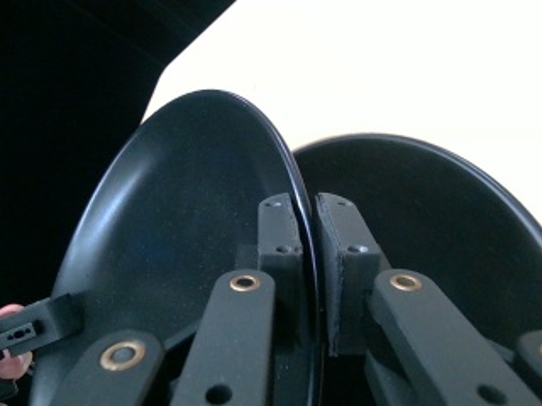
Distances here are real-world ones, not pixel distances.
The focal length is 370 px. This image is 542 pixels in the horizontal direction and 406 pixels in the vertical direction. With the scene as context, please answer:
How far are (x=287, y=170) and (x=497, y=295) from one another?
80 mm

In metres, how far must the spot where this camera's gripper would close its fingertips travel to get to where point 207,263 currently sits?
0.063

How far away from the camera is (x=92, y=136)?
72.8 centimetres

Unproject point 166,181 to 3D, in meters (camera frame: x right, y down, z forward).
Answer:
(-0.053, -0.011, 0.189)

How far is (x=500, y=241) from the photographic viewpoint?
0.382ft

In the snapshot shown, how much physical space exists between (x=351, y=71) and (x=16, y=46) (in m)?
0.646

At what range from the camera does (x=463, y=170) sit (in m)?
0.127

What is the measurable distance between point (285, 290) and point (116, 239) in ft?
0.529

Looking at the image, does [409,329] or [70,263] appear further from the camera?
[70,263]

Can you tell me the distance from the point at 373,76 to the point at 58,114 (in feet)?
2.146

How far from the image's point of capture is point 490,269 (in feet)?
0.390

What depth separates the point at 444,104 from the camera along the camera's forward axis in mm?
188

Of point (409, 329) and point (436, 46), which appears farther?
point (436, 46)

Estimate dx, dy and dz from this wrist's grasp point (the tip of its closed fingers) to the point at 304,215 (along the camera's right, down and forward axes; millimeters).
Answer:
(-1, -3, -20)

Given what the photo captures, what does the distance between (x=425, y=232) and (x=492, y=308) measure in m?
0.035

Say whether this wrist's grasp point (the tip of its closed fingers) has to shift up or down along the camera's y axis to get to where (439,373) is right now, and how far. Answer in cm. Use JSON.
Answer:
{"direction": "down", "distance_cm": 1.7}

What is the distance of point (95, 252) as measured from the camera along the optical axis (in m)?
0.223

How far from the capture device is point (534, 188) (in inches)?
5.54

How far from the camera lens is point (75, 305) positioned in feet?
0.727

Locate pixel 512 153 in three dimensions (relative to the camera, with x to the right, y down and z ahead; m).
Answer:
(0.101, -0.021, 0.153)

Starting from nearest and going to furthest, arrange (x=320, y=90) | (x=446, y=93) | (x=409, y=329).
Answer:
1. (x=409, y=329)
2. (x=446, y=93)
3. (x=320, y=90)

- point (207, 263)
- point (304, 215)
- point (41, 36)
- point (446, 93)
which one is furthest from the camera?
point (41, 36)

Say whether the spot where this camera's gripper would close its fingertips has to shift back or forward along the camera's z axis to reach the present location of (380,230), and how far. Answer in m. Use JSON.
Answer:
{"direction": "forward", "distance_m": 0.047}

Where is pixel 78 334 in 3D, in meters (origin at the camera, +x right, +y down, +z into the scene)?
(-0.113, 0.077, 0.216)

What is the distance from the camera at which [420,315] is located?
0.059m

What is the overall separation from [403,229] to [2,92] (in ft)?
2.467

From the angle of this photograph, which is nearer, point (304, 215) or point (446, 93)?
point (304, 215)
